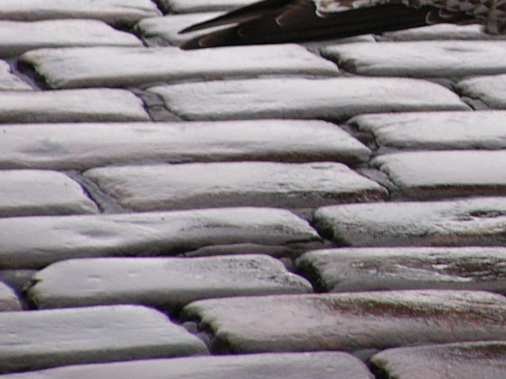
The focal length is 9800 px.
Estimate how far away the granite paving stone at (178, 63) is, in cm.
776.1
